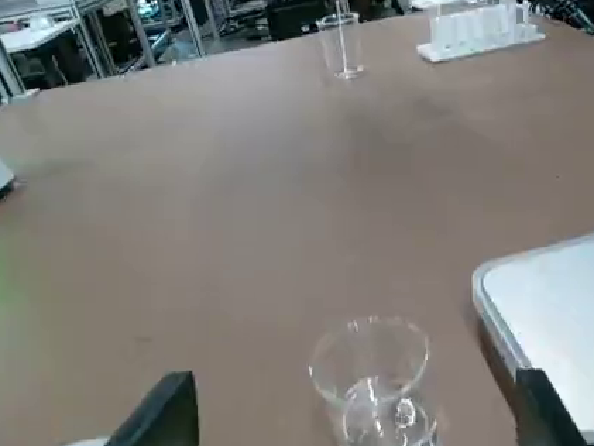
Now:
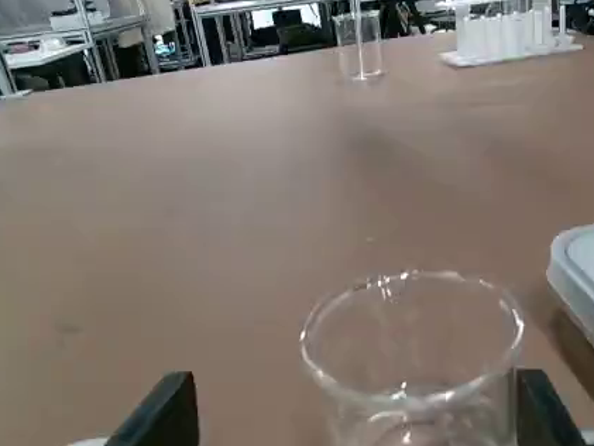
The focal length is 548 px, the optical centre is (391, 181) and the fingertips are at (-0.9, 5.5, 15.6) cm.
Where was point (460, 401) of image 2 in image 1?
[401, 396]
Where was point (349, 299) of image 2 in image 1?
[335, 341]
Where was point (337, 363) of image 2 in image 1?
[330, 377]
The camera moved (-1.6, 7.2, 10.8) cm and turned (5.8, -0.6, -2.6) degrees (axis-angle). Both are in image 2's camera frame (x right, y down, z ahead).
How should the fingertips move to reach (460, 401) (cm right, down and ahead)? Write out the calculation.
In image 1: (401, 396)
Lens distortion: small
Corrected for the turn = (401, 396) rotated by (-5.8, 0.6, 2.6) degrees = (396, 463)
Disparity in x = 396 - 460 = -64 px
Pixels from centre = 396 - 391 = 5 px
Depth = (focal length * move right - pixels from centre * move ahead) / disparity = (548 * (-1.6) - 5 * 10.8) / (-64) = (-876.8 - 54) / (-64) = -930.8 / (-64) = 14.5 cm
Right of the camera = (x - centre x) * depth / focal length = (460 - 391) * 14.5 / 548 = 1.8 cm
Down from the camera = (y - centre y) * depth / focal length = (401 - 181) * 14.5 / 548 = 5.8 cm
From the fingertips = (right, down, depth) - fingertips = (1.8, 5.8, 14.5) - (-0.9, 5.5, 15.6) = (2.7, 0.3, -1.1) cm
Between the fingers? maybe
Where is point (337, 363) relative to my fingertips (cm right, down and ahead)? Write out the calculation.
In image 1: (330, 377)
Lens distortion: small
Corrected for the turn = (330, 377) rotated by (-5.8, 0.6, 2.6) degrees = (323, 439)
Disparity in y = 439 - 363 = 76 px
Pixels from centre = 439 - 181 = 258 px
Depth = (focal length * move down - pixels from centre * move ahead) / disparity = (548 * 7.2 - 258 * 10.8) / 76 = (3945.6 - 2786.4) / 76 = 1159.2 / 76 = 15.3 cm
Right of the camera = (x - centre x) * depth / focal length = (337 - 391) * 15.3 / 548 = -1.5 cm
Down from the camera = (y - centre y) * depth / focal length = (363 - 181) * 15.3 / 548 = 5.1 cm
From the fingertips = (right, down, depth) - fingertips = (-1.5, 5.1, 15.3) - (-0.9, 5.5, 15.6) = (-0.6, -0.4, -0.3) cm
Between the fingers? yes
